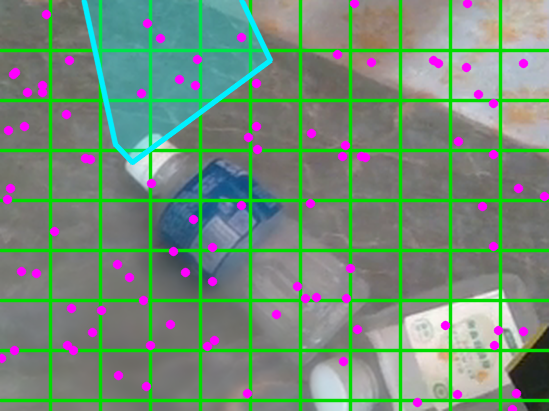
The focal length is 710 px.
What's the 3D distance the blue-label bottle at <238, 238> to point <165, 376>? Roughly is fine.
Looks like 93 mm.
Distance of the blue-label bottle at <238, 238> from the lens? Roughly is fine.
Around 389 mm.
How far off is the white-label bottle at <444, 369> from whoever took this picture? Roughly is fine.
Approximately 422 mm.
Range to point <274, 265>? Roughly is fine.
Approximately 389 mm.
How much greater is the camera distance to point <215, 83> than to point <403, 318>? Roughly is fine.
Point <215, 83> is 79 mm farther back.
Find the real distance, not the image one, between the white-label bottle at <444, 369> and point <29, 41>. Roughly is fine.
Just about 329 mm.
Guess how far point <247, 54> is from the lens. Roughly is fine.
The camera is 525 mm from point <247, 54>.
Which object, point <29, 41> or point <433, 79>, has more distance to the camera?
point <433, 79>
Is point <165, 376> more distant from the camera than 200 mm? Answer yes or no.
yes
